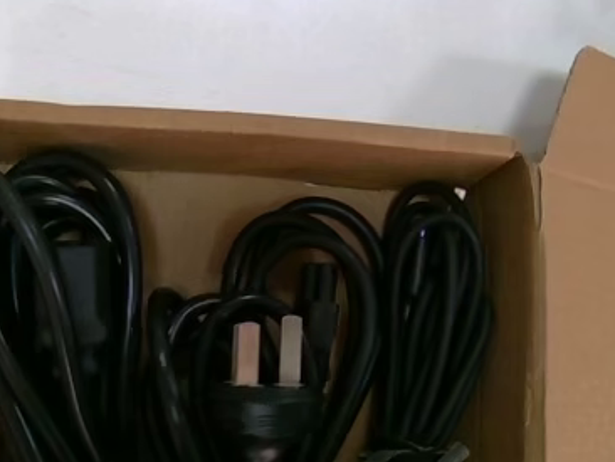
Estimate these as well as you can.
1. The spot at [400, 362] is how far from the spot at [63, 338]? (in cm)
11.0 centimeters
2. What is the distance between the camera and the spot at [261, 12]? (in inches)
10.1 inches
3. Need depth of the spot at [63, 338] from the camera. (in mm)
185 millimeters
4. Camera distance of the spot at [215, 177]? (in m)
0.237 meters
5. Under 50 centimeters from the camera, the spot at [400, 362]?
Yes
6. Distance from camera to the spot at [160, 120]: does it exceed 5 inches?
Yes
